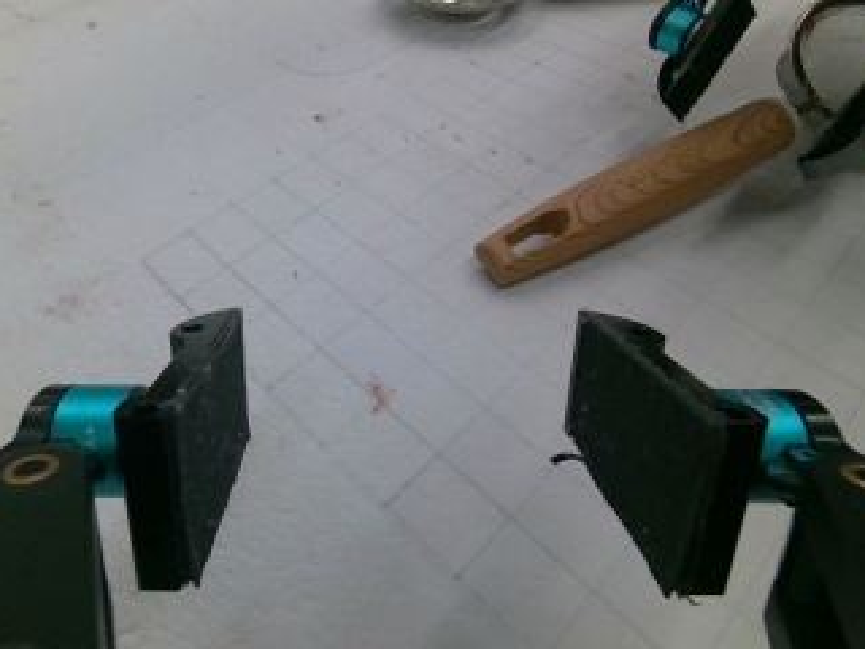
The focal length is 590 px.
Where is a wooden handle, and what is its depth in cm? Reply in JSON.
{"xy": [647, 187], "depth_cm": 18.9}
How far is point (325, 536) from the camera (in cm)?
14.3
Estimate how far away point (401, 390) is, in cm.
16.7
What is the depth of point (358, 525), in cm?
14.4
